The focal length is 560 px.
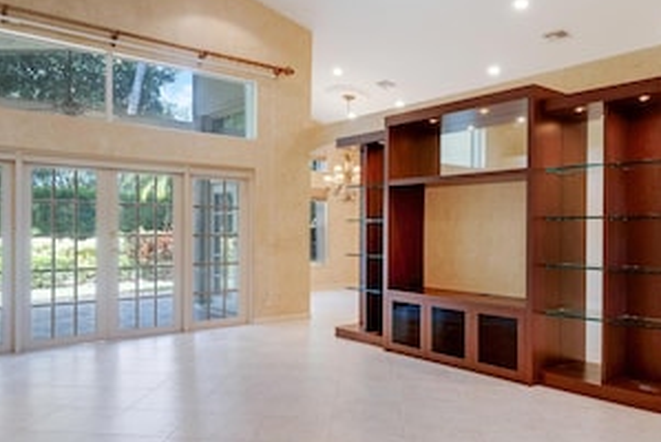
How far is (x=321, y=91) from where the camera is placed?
383 inches

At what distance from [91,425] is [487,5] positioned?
18.4 ft

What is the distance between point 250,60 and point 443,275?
3585mm

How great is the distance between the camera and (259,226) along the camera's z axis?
23.3 feet

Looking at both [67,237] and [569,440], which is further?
[67,237]

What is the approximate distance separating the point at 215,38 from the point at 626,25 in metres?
4.65

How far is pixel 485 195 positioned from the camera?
5487mm

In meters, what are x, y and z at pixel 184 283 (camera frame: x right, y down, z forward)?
(-1.76, 0.76, 6.50)

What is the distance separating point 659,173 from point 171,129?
15.8 feet

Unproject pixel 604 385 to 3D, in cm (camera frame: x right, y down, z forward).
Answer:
(198, 121, 415)

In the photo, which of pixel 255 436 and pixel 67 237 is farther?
pixel 67 237

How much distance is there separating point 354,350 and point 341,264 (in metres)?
6.60

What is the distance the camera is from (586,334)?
5.08 m

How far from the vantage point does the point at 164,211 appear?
639cm

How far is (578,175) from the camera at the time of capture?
16.2 ft

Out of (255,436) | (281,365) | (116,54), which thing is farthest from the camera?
(116,54)

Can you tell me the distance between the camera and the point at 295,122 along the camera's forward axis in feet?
24.6

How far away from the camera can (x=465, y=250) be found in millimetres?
5661

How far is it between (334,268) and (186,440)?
9099mm

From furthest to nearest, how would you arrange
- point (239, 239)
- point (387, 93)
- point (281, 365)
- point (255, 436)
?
point (387, 93)
point (239, 239)
point (281, 365)
point (255, 436)

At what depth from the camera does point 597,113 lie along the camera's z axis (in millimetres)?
4678

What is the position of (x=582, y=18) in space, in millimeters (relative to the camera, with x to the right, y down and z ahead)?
(2712, -2194, 6278)

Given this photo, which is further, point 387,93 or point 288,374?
point 387,93
